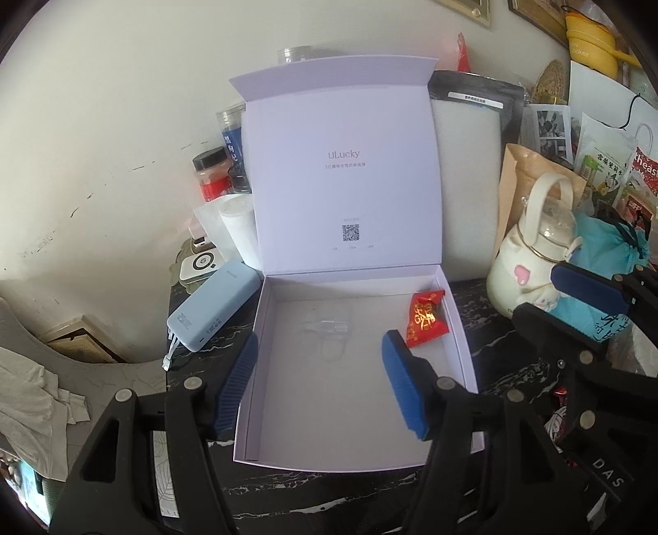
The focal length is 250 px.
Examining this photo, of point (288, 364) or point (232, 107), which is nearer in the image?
point (288, 364)

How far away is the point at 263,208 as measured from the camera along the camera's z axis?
291 millimetres

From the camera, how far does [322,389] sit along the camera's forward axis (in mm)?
259

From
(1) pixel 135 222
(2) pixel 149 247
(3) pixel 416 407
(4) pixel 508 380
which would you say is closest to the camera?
(3) pixel 416 407

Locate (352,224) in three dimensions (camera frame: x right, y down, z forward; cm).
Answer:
(3.6, -4.6, 28.6)

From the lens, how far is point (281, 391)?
0.860 ft

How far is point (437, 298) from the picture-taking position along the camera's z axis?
0.907ft

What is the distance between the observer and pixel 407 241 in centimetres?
28.5

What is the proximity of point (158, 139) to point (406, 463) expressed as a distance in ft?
1.92

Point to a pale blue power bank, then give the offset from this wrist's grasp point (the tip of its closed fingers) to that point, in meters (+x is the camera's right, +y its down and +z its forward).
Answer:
[214, 311], offset (-0.146, 0.030, 0.193)

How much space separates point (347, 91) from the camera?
243 millimetres

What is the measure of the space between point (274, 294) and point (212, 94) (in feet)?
1.14

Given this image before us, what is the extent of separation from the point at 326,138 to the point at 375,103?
0.236 feet

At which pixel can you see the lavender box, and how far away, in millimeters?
(463,350), 218 millimeters

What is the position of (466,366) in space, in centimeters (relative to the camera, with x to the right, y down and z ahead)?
(14.6, 10.2, 20.8)

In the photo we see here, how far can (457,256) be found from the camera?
0.31 metres

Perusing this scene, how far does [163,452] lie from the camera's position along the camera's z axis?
41.3 cm

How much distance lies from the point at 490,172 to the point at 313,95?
9.58 inches

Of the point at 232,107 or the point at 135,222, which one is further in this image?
the point at 135,222

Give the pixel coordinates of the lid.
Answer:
(344, 173)
